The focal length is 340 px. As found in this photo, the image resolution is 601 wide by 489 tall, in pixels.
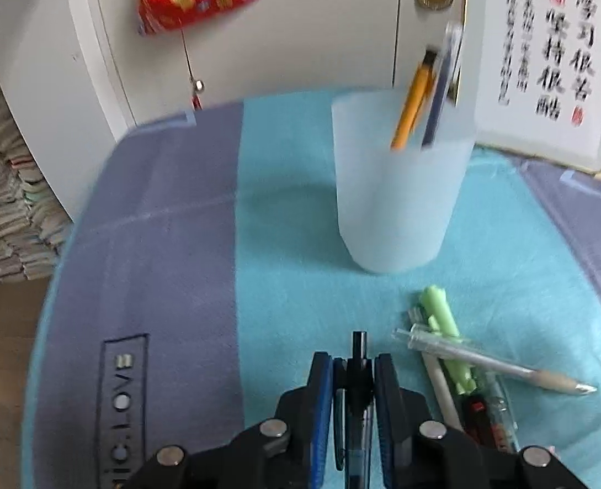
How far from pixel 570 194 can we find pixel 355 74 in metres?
0.449

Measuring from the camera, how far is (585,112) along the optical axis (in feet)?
0.778

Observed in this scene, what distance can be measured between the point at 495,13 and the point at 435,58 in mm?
176

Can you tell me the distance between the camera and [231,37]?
50.5 cm

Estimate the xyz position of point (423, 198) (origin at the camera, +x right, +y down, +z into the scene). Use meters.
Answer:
(0.061, -0.024, 0.162)

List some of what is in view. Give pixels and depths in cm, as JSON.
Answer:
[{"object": "blue cloth", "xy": [179, 227], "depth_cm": 25.9}, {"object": "frosted cup", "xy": [394, 183], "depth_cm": 15.4}, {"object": "black pen", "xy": [356, 482], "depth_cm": 9.9}]

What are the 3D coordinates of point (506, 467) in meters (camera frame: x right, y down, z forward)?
(0.048, 0.053, 0.056)

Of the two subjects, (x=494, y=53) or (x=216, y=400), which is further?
(x=494, y=53)

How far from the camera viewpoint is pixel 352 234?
0.202 m

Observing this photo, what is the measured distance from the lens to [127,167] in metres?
0.334

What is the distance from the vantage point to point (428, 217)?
0.175 m

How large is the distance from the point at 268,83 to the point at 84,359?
21.37 inches

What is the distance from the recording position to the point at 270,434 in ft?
0.243

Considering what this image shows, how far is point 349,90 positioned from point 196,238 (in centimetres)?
27.4

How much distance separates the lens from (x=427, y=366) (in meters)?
0.163

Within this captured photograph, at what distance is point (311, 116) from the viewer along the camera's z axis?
1.146ft

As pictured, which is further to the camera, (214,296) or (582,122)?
(582,122)

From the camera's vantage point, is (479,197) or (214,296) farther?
(479,197)
